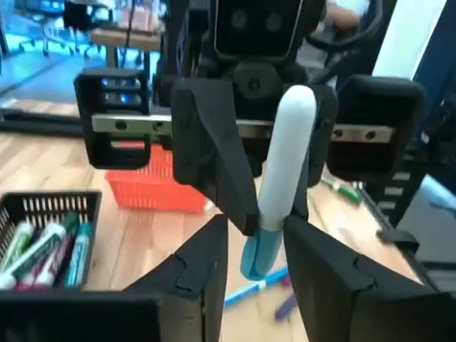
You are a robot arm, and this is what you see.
The black bin at (39, 207) is located 37 cm from the end effector's fingertips.
